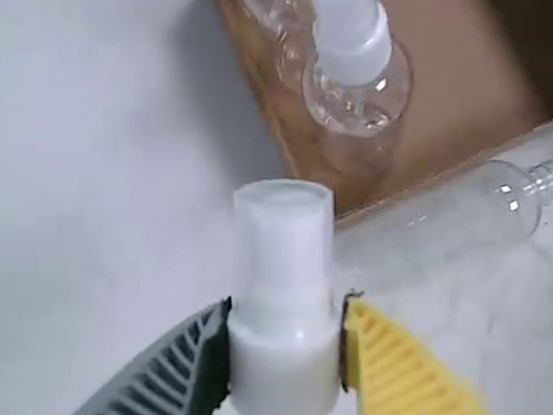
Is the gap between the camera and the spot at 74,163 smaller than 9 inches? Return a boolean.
false
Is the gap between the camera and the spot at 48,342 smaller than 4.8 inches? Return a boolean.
false
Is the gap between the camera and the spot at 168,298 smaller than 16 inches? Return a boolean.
true
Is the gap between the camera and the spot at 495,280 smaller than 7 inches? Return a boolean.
false
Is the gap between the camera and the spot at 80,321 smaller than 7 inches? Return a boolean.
false
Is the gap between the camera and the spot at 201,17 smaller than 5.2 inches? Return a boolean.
false
